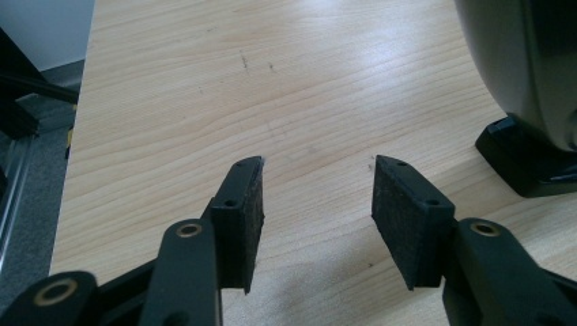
The depth of point [417, 285] is 7.9 centimeters.
The depth of point [125, 292] is 6.3 centimeters.
The depth of point [223, 246] is 7.6 centimeters.
The depth of point [89, 226] is 18.0 centimeters.
The depth of point [18, 64] is 104.9 centimeters.
The depth of point [129, 53] is 29.6 centimeters.
The scene depth at point [14, 246] is 87.1 centimeters.
A string stretched from point [223, 246] to point [417, 285] would measure 5.2 centimeters.
